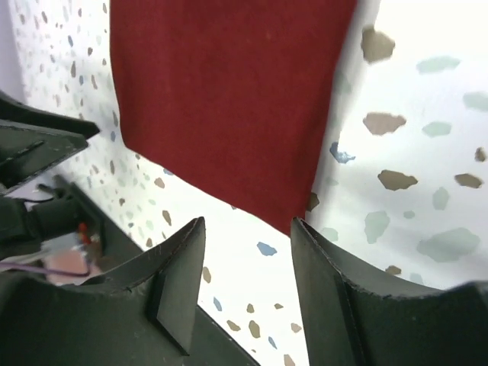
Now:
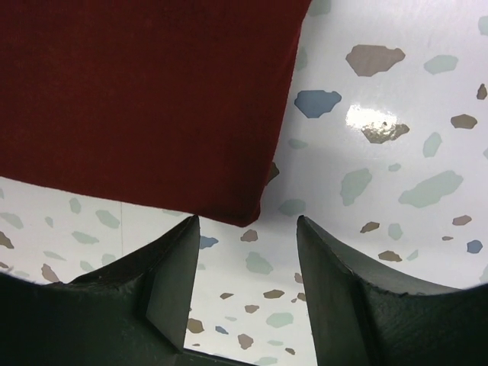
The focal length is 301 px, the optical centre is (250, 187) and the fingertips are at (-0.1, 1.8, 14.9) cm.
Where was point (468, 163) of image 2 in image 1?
[482, 223]
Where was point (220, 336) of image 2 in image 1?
[272, 349]
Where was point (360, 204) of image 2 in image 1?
[382, 245]
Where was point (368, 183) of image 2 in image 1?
[387, 225]
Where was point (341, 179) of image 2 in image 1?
[364, 217]
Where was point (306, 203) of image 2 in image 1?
[339, 234]
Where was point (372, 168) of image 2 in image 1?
[389, 212]
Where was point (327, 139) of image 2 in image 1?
[352, 181]
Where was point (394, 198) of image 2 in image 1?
[412, 246]
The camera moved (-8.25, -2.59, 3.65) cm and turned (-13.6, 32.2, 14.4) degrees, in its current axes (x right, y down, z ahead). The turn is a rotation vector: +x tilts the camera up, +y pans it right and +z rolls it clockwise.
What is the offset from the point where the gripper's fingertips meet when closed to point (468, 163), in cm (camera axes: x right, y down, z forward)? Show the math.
In image 1: (482, 223)
Lens distortion: small
Corrected for the turn = (482, 223) rotated by (13.6, -32.2, -14.4) degrees = (274, 121)
Disparity in x = 274 - 468 = -194 px
Pixels from centre = 274 - 250 = 24 px
Depth = (focal length * move right - pixels from centre * move ahead) / disparity = (301 * (-8.25) - 24 * 3.65) / (-194) = (-2483.25 - 87.6) / (-194) = -2570.85 / (-194) = 13.3 cm
Right of the camera = (x - centre x) * depth / focal length = (468 - 250) * 13.3 / 301 = 9.6 cm
Down from the camera = (y - centre y) * depth / focal length = (163 - 187) * 13.3 / 301 = -1.1 cm
Offset = (right, down, depth) - fingertips = (9.6, -1.1, 13.3) - (-0.1, 1.8, 14.9) = (9.7, -2.9, -1.6) cm
Between the fingers? no
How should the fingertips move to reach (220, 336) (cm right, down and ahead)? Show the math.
In image 1: (272, 349)
Lens distortion: small
Corrected for the turn = (272, 349) rotated by (13.6, -32.2, -14.4) degrees = (131, 286)
Disparity in x = 131 - 220 = -89 px
Pixels from centre = 131 - 250 = -119 px
Depth = (focal length * move right - pixels from centre * move ahead) / disparity = (301 * (-8.25) - (-119) * 3.65) / (-89) = (-2483.25 - (-434.35)) / (-89) = -2048.9 / (-89) = 23.0 cm
Right of the camera = (x - centre x) * depth / focal length = (220 - 250) * 23.0 / 301 = -2.3 cm
Down from the camera = (y - centre y) * depth / focal length = (336 - 187) * 23.0 / 301 = 11.4 cm
Offset = (right, down, depth) - fingertips = (-2.3, 11.4, 23.0) - (-0.1, 1.8, 14.9) = (-2.2, 9.6, 8.1) cm
Between the fingers? no
